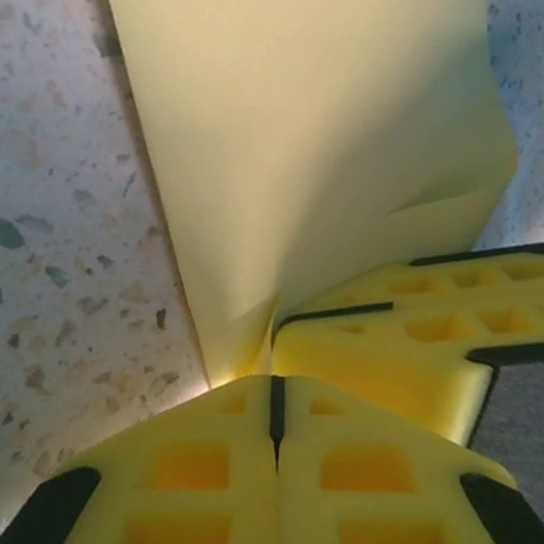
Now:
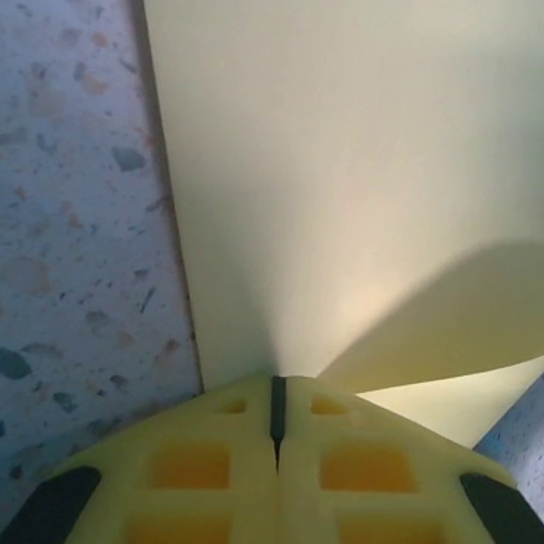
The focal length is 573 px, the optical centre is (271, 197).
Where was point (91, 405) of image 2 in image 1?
[81, 282]
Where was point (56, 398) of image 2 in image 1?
[48, 271]
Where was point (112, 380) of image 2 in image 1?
[99, 260]
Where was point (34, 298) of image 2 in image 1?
[25, 171]
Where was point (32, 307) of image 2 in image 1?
[24, 179]
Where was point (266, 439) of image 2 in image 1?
on the gripper
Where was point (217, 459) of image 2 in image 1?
on the gripper
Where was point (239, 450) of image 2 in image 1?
on the gripper
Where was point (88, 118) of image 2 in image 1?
[69, 2]
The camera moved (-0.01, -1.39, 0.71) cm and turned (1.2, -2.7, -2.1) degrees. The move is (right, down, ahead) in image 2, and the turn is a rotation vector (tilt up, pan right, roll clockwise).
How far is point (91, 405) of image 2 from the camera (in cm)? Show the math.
In image 1: (81, 282)
Lens distortion: small
Without the rotation = (81, 282) rotated by (-1.2, 2.7, 2.1) degrees = (107, 287)
Disparity in y = 287 − 405 = -118 px
Pixels from centre = 287 − 197 = 90 px
Depth = (focal length × move down − pixels from centre × move ahead) / disparity = (573 × (-1.39) − 90 × 0.71) / (-118) = (-796.47 − 63.9) / (-118) = -860.37 / (-118) = 7.3 cm
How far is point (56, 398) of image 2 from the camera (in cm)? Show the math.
In image 1: (48, 271)
Lens distortion: small
Without the rotation = (48, 271) rotated by (-1.2, 2.7, 2.1) degrees = (75, 274)
Disparity in y = 274 − 398 = -124 px
Pixels from centre = 274 − 197 = 77 px
Depth = (focal length × move down − pixels from centre × move ahead) / disparity = (573 × (-1.39) − 77 × 0.71) / (-124) = (-796.47 − 54.67) / (-124) = -851.14 / (-124) = 6.9 cm
